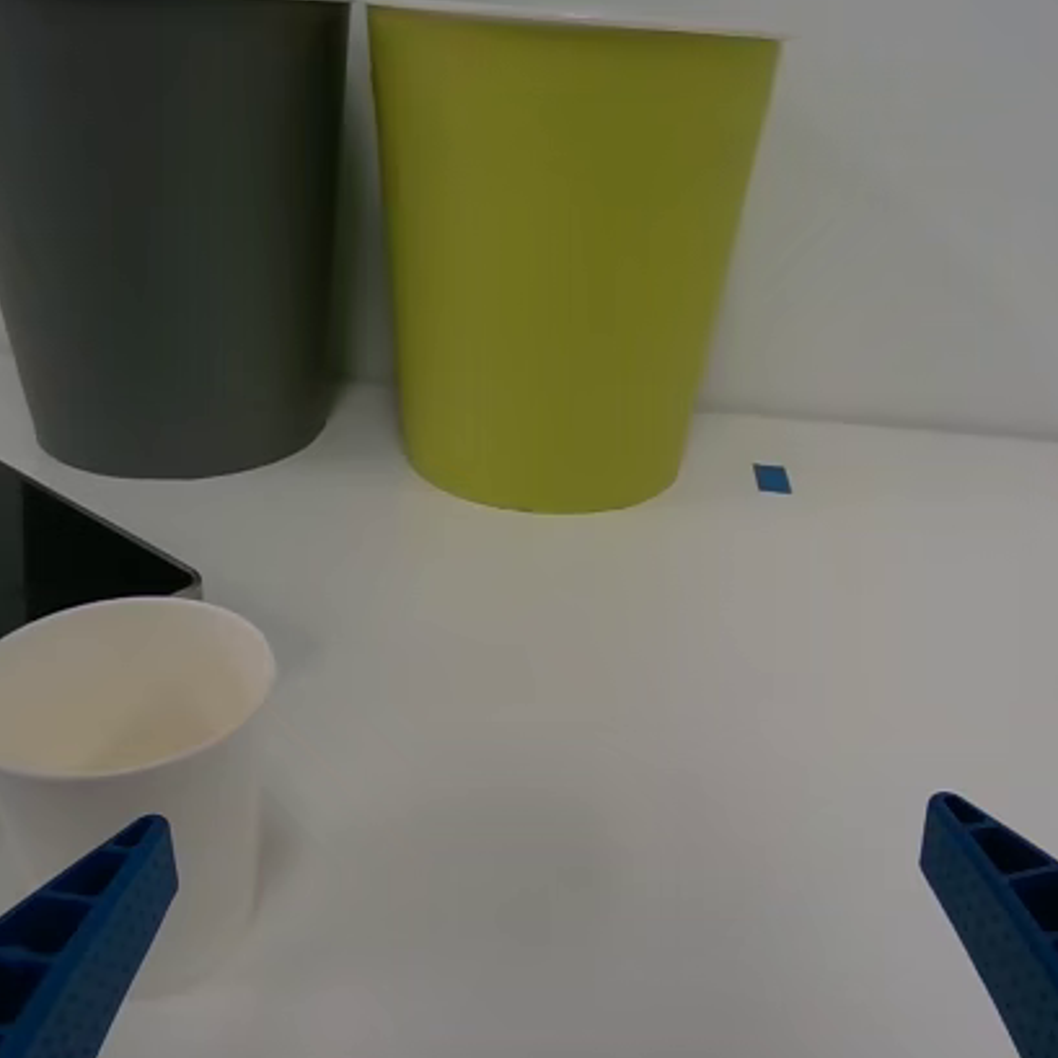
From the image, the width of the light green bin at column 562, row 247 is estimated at 166 mm.
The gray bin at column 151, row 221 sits 453 mm from the camera.
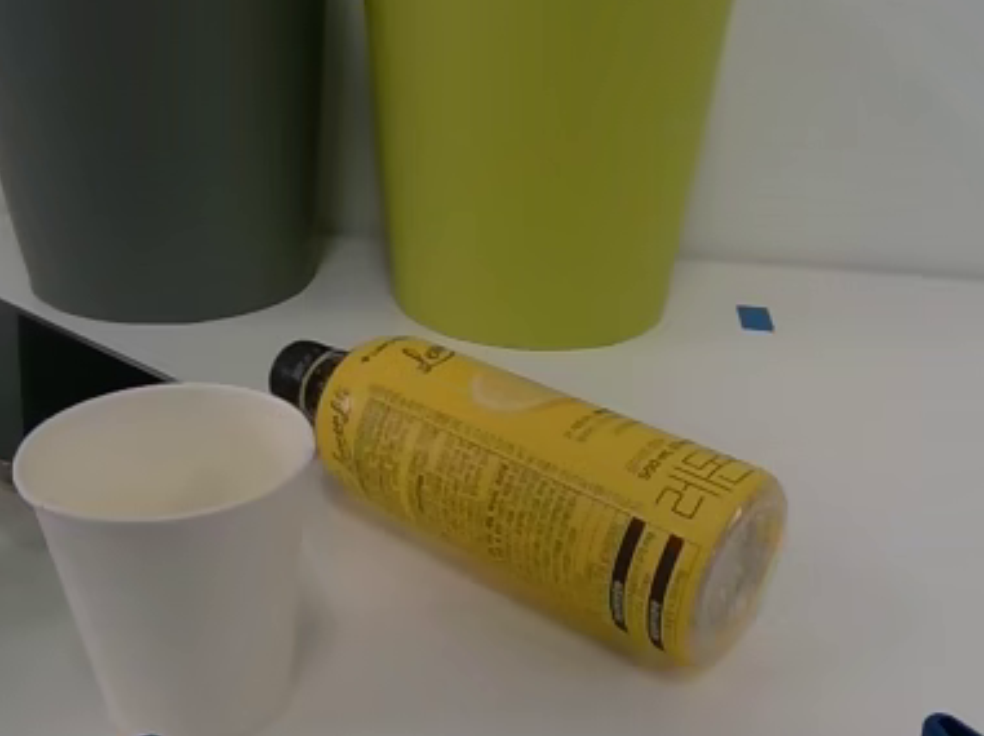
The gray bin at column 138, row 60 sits 458 mm from the camera.
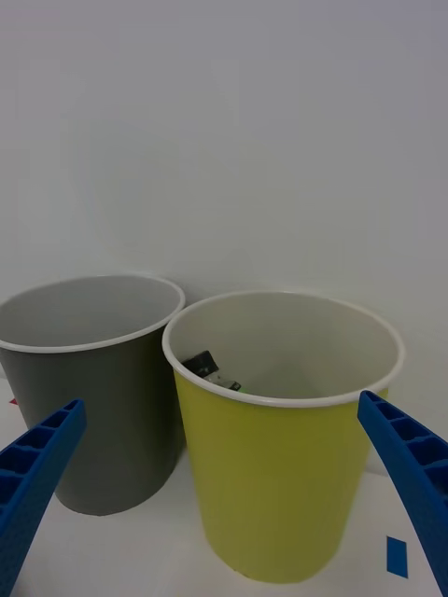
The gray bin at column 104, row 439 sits 361 mm from the camera.
